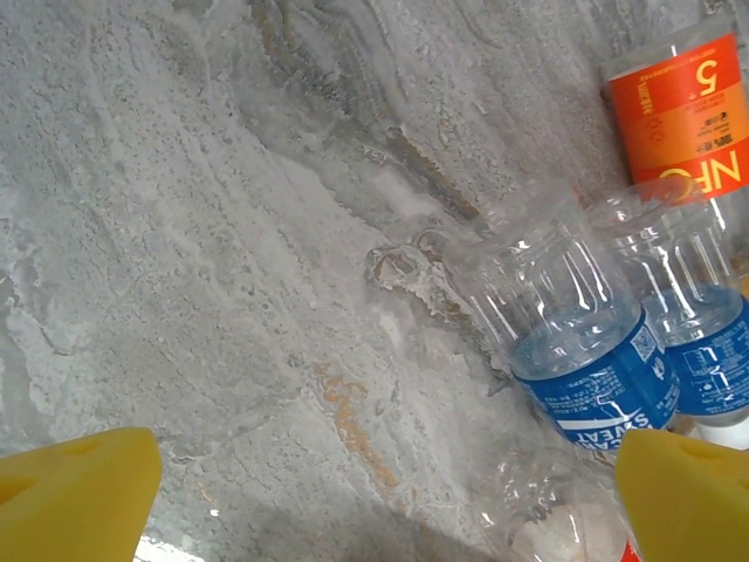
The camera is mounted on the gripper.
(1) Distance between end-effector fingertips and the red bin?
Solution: No red bin in view, so I can't say.
